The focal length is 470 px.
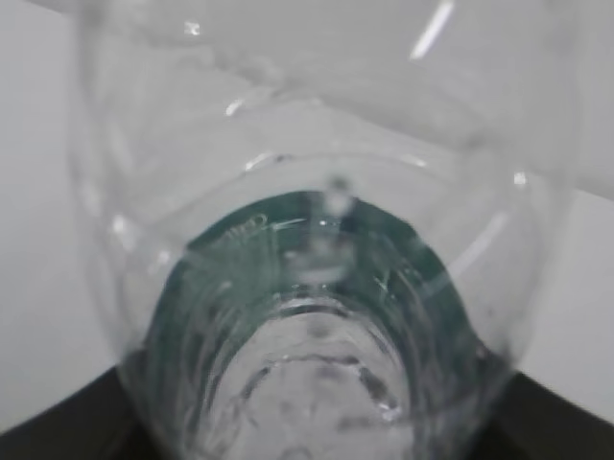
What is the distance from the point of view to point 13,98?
42.5cm

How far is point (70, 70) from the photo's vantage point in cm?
44.8

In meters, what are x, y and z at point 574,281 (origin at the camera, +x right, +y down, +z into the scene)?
(0.199, 0.052, 0.357)

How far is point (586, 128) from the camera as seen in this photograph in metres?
0.383

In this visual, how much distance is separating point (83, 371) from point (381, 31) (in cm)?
31.7

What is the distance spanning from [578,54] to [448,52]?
0.090 metres

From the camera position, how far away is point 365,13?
0.361 meters

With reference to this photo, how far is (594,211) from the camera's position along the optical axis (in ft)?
1.312

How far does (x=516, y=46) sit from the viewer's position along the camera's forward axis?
0.352m

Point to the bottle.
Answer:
(317, 287)

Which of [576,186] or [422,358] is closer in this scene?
[422,358]

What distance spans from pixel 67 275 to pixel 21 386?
76 mm

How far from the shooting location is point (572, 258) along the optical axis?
14.57 inches

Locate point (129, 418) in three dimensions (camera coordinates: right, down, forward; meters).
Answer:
(-0.026, 0.029, 0.068)

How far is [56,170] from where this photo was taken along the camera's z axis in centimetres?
38.2

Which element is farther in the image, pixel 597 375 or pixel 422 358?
pixel 597 375
